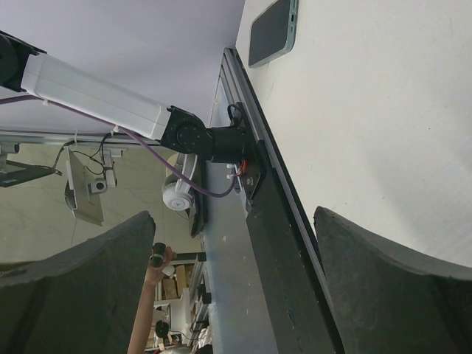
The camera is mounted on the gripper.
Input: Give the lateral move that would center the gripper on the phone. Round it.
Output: Right by 2 inches
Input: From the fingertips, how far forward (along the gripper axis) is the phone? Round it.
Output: Around 13 inches
